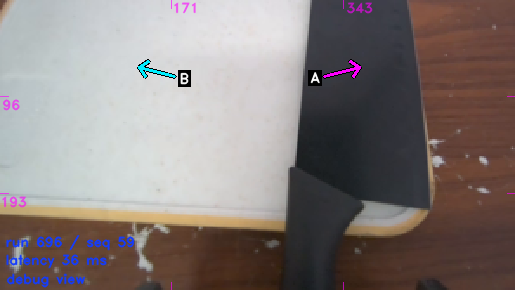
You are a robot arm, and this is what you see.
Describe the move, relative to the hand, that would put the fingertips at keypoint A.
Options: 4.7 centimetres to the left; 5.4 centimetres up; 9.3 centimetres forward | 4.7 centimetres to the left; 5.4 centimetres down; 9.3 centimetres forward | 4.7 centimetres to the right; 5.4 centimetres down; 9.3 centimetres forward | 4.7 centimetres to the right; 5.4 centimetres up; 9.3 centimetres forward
4.7 centimetres to the right; 5.4 centimetres up; 9.3 centimetres forward
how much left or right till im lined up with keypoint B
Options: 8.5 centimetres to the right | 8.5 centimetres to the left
8.5 centimetres to the left
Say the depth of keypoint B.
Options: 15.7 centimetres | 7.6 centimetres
15.7 centimetres
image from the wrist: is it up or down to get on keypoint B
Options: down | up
up
